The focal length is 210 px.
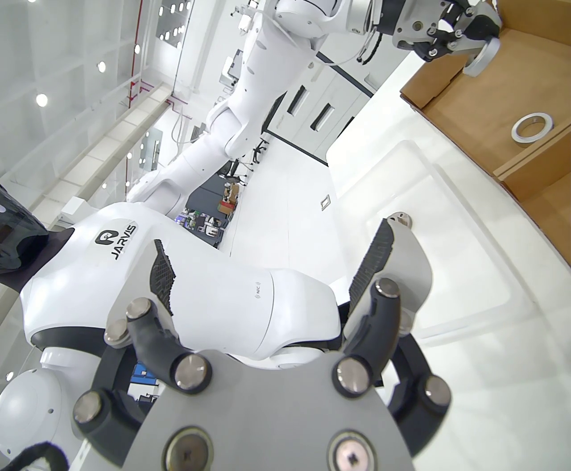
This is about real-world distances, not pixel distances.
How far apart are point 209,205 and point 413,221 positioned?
478.6cm

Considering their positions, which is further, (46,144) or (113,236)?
(46,144)

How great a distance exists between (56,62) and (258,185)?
3.95 metres

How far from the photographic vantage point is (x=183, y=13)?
14.345 ft

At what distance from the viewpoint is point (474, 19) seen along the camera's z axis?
21.8 centimetres

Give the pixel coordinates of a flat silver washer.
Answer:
[526,139]

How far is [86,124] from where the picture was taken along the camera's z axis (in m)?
4.29

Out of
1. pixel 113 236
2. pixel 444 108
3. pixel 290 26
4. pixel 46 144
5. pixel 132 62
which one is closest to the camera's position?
pixel 290 26

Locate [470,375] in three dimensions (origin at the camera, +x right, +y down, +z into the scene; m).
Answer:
(0.248, 0.188, 0.246)

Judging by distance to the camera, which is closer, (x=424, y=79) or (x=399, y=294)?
(x=399, y=294)

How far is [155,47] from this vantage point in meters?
4.92

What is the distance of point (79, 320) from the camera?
297mm

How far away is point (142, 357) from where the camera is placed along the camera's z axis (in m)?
0.06

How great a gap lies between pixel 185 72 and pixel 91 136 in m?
2.68

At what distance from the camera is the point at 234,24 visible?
167.95 inches

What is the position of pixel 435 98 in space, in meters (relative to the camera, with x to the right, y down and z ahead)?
(0.347, -0.279, 0.436)

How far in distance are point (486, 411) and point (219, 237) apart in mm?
4952

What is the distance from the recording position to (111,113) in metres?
4.88
